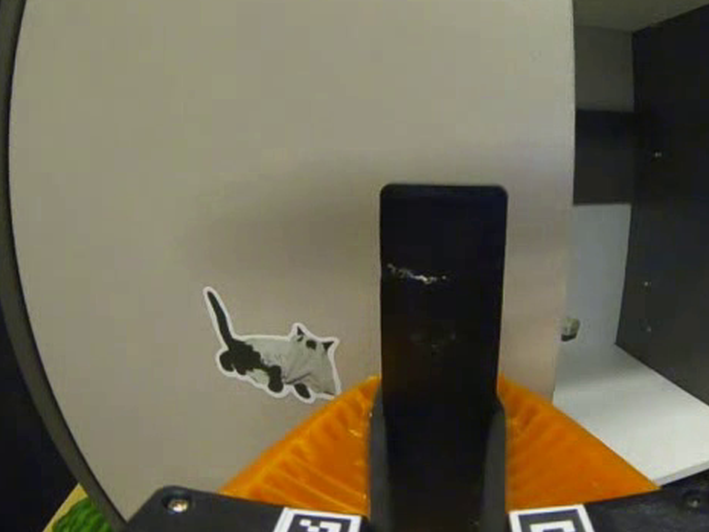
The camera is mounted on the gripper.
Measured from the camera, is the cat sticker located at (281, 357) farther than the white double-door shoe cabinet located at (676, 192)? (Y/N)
N

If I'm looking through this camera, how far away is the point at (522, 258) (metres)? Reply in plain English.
The z-distance from the camera to the point at (522, 258) is 0.156 metres.

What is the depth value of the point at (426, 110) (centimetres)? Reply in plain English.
From where the picture was taken, the point at (426, 110) is about 15.8 centimetres away.

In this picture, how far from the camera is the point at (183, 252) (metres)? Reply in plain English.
Relative to the camera, the point at (183, 252) sits at a depth of 0.195 metres.

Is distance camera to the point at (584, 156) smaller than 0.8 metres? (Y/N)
Y

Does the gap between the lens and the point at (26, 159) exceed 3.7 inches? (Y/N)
Y

